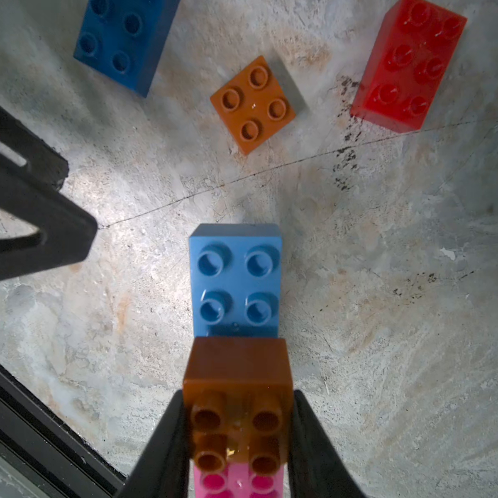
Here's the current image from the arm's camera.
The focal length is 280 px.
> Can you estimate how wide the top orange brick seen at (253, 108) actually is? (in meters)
Approximately 0.031 m.
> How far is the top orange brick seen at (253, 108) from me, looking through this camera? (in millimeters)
Approximately 138 mm.
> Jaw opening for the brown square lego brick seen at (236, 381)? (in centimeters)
Approximately 3.0 cm.
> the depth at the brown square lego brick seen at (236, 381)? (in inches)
Approximately 3.0 in.
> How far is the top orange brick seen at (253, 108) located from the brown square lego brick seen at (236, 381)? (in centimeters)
Approximately 11.6 cm.
